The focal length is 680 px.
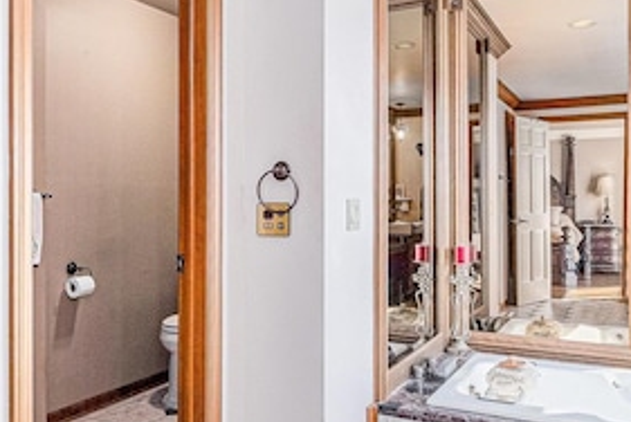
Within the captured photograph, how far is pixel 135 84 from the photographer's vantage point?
435cm

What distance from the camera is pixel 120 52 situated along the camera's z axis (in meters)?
4.18

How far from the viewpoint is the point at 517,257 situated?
4592 mm

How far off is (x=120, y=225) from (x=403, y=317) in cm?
183

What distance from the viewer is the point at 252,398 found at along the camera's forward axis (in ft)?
8.54

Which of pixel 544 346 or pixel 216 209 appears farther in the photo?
pixel 544 346

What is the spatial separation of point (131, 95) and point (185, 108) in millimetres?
2005

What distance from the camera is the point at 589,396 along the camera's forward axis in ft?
12.3

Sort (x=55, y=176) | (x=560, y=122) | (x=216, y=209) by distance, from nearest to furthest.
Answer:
(x=216, y=209), (x=55, y=176), (x=560, y=122)

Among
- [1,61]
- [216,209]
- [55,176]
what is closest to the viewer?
[1,61]

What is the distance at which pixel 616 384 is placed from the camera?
3747 millimetres

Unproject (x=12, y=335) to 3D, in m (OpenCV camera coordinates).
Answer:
(-0.77, 0.32, 1.63)

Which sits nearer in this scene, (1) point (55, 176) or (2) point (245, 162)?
(2) point (245, 162)

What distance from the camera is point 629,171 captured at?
4.12 meters

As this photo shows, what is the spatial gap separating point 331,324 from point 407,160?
147 centimetres

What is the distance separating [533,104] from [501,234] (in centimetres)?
86

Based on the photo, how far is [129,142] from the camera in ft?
14.1

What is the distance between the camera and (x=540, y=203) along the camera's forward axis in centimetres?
450

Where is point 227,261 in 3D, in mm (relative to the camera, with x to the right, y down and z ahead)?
(-344, 193, 2577)

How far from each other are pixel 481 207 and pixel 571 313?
81 cm

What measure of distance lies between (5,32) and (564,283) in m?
3.70

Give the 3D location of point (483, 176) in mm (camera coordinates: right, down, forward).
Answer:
(1025, -219, 4471)
